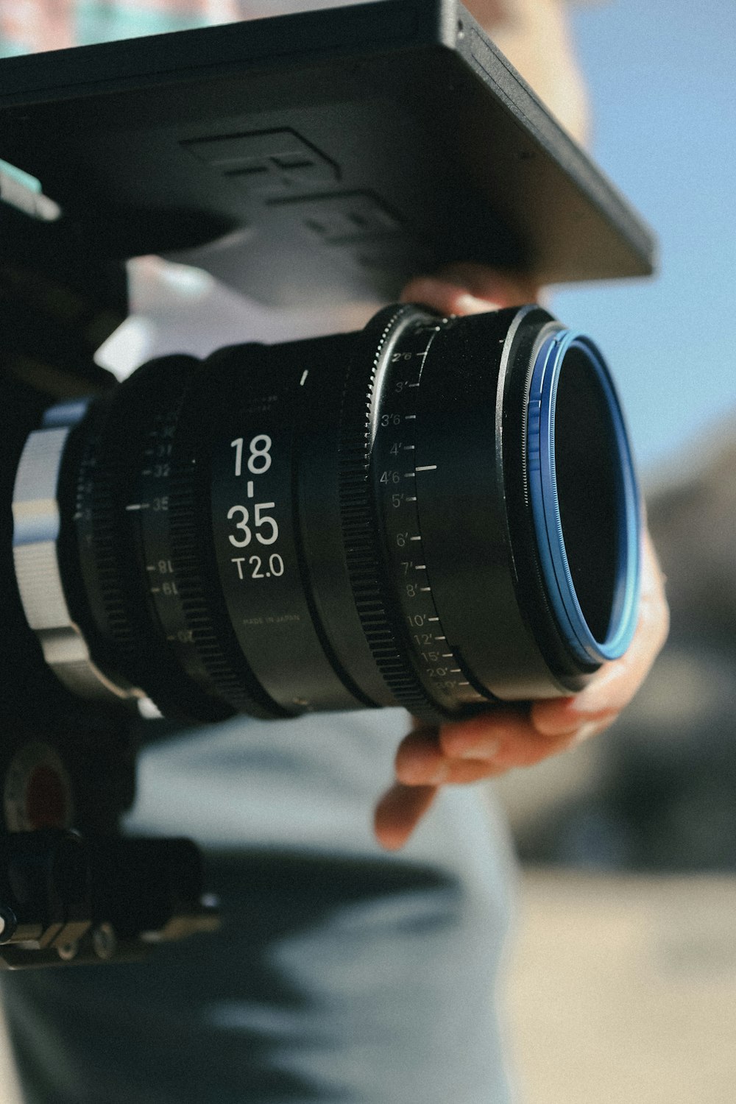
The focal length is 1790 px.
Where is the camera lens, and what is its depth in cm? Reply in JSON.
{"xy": [340, 522], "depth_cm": 39.1}
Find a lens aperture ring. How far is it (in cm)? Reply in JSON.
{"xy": [125, 542], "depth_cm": 41.5}
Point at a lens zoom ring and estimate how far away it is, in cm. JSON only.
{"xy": [369, 521], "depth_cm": 38.8}
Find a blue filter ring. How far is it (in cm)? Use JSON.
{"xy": [581, 499], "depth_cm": 41.7}
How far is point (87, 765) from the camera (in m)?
0.450
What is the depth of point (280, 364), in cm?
41.6
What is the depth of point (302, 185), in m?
0.412
